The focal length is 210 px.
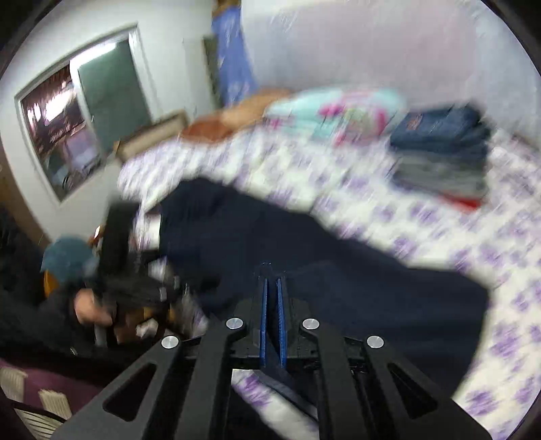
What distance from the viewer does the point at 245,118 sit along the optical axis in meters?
0.785

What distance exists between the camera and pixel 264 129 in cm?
73.5

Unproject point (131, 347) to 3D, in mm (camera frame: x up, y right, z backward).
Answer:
(-168, -200, -212)

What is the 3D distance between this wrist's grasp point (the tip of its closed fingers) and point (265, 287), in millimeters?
23

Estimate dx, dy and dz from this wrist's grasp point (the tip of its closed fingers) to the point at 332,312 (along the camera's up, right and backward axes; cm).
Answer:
(-5.5, 6.6, -8.2)

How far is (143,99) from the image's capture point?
48.42 inches

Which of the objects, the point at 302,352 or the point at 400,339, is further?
the point at 400,339

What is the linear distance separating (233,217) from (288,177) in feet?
0.563

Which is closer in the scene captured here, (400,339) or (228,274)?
(400,339)

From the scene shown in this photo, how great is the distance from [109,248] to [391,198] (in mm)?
448

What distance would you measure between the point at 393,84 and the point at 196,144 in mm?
896

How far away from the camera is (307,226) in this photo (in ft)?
1.035

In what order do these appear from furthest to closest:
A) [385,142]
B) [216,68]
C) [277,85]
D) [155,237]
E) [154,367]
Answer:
[216,68], [277,85], [385,142], [155,237], [154,367]

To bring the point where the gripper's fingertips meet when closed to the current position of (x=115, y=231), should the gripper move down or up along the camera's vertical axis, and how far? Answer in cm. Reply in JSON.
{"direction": "up", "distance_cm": 3.5}

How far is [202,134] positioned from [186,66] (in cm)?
114.4

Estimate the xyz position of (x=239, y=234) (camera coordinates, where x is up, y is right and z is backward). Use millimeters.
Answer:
(-7, -50, -325)

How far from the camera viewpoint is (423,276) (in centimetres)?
21.5

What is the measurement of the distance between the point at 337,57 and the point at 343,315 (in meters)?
1.036

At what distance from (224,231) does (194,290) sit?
143 mm

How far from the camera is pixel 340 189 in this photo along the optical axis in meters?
0.403

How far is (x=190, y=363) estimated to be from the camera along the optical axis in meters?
0.062

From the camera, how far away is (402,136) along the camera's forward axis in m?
0.331

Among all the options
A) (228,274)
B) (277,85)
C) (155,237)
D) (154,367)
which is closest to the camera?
(154,367)

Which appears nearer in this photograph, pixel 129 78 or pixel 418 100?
pixel 418 100

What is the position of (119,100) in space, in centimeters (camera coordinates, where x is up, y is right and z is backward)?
(105.5, -124.2, -110.7)

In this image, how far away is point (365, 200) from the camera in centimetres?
36.4

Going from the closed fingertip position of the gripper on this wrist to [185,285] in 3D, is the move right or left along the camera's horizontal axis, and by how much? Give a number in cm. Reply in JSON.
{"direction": "left", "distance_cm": 9.1}
